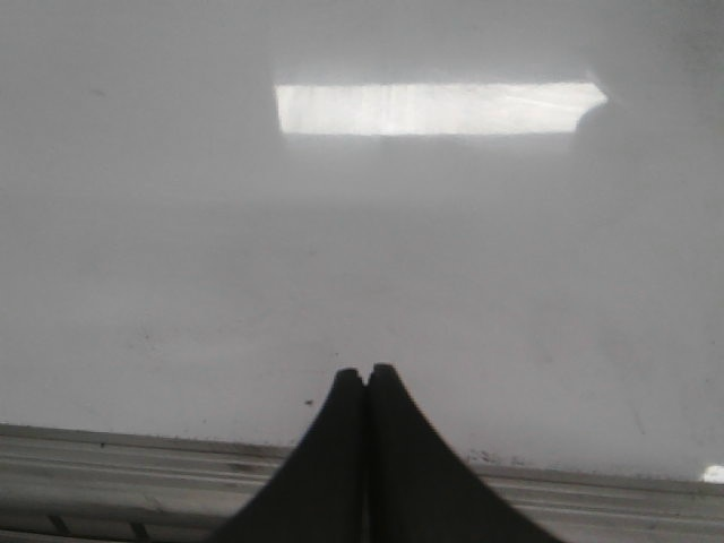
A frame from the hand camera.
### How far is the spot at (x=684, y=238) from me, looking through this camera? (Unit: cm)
Somewhere near 15.6 centimeters.

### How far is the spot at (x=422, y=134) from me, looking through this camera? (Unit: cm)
Somewhere near 16.6 centimeters.

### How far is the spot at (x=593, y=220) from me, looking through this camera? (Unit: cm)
Somewhere near 15.9 centimeters.

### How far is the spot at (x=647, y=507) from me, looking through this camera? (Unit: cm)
Somewhere near 14.5 centimeters.

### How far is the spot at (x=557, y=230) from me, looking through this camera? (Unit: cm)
Somewhere near 15.9 centimeters.

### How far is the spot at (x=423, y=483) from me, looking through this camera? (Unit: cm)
Somewhere near 7.3 centimeters.

